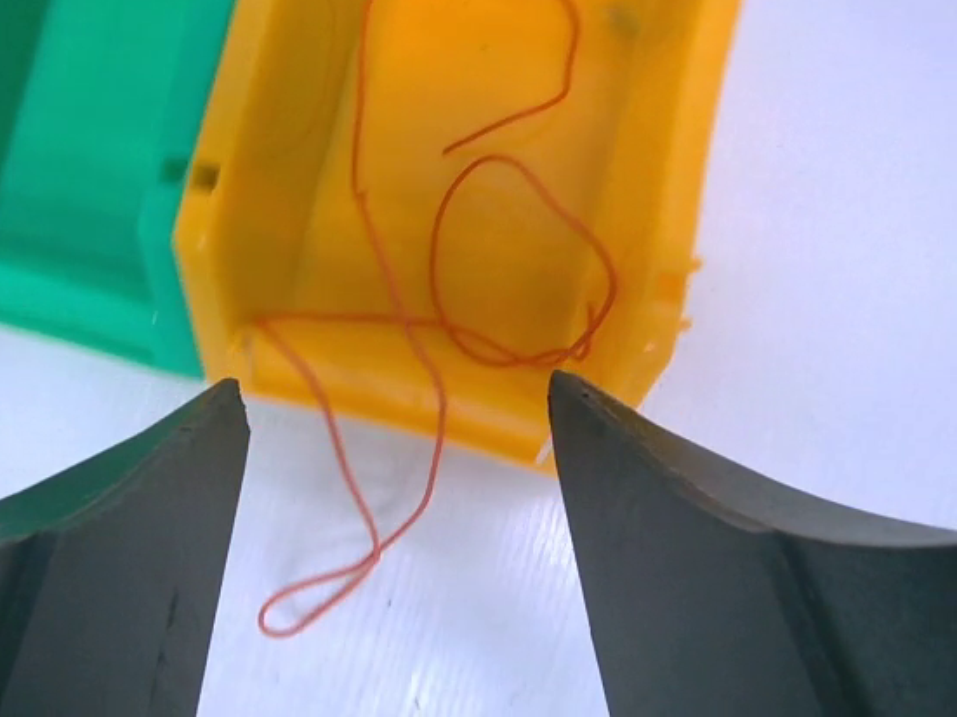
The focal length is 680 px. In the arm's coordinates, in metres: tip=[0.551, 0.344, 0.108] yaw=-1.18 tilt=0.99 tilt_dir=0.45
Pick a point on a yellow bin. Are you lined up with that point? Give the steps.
Yellow bin: at (468, 39)
Spot straight below the gripper: (413, 387)
Error right in the picture ≈ 0.017 m
Error up in the picture ≈ 0.122 m
Picture right, in the arm's axes = (cos(yaw), sin(yaw)) = (cos(-1.18), sin(-1.18)) = (0.381, -0.925)
Picture up, in the arm's axes = (-sin(yaw), cos(yaw)) = (0.925, 0.381)
Move = error right × picture right + error up × picture up = 0.017 × (0.381, -0.925) + 0.122 × (0.925, 0.381) = (0.119, 0.031) m
Goal = tip + move = (0.551, 0.344) + (0.119, 0.031) = (0.670, 0.375) m
Distance to move = √(0.119² + 0.031²) = 0.123 m
Lined up (within 0.02 m)? 0.123 ≥ 0.02, so no
